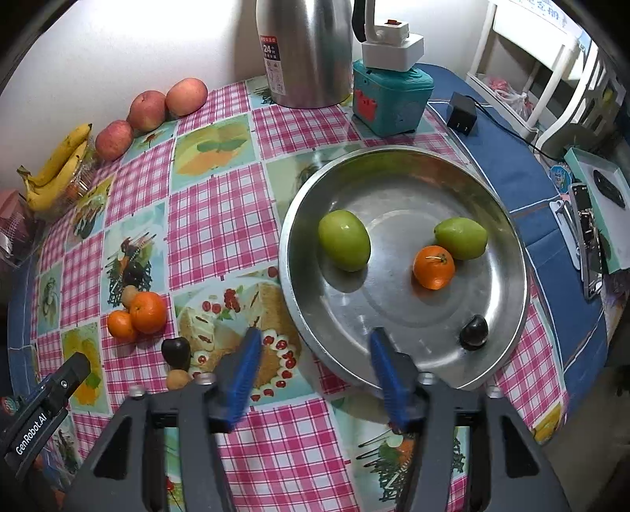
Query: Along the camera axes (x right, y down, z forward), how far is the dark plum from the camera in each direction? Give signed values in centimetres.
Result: [13.6, 5.1, 16.7]
